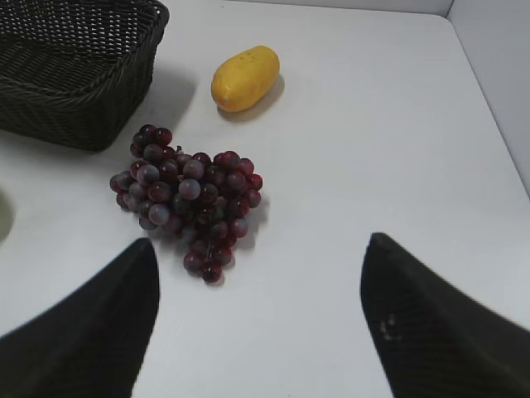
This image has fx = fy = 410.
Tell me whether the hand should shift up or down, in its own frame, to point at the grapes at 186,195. The gripper should go down.
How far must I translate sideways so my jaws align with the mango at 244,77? 0.6 inches to the left, approximately.
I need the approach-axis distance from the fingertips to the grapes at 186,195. 8.2 inches forward.
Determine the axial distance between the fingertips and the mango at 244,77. 15.1 inches along the approach axis.
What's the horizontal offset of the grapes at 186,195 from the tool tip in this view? 2.4 inches to the left, roughly.
